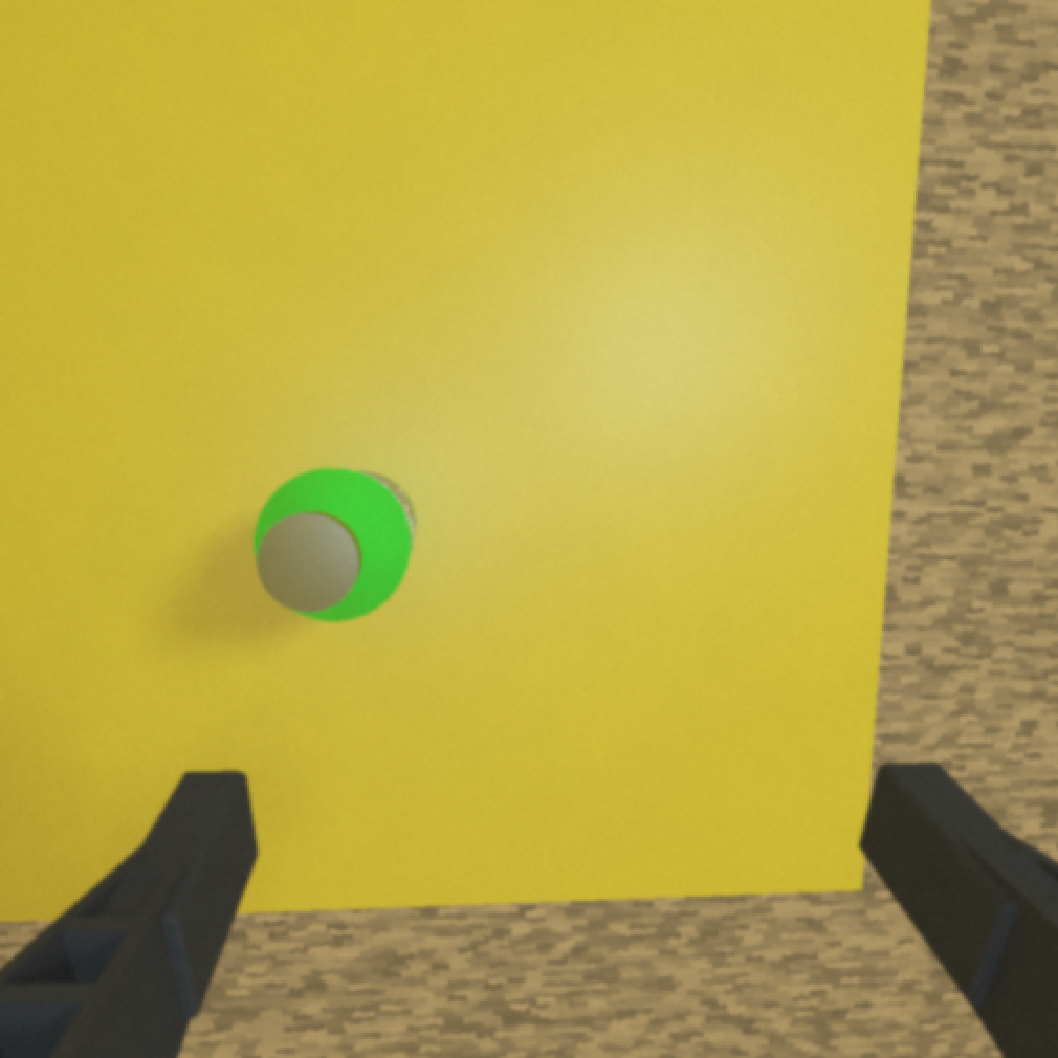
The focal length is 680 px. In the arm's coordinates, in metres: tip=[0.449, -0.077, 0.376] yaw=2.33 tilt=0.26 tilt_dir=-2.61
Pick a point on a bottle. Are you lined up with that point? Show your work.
Bottle: at (327, 549)
Where the gripper would land: (460, 559)
Error right in the picture ≈ -0.048 m
Error up in the picture ≈ 0.023 m
Picture right, in the arm's axes = (cos(yaw), sin(yaw)) = (cos(2.33), sin(2.33)) = (-0.688, 0.725)
Picture up, in the arm's axes = (-sin(yaw), cos(yaw)) = (-0.725, -0.688)
Move = error right × picture right + error up × picture up = -0.048 × (-0.688, 0.725) + 0.023 × (-0.725, -0.688) = (0.016, -0.051) m
New position = tip + move = (0.449, -0.077) + (0.016, -0.051) = (0.465, -0.128) m
Length of the move = √(0.016² + (-0.051)²) = 0.053 m
Lined up (within 0.02 m)? 0.053 ≥ 0.02, so no
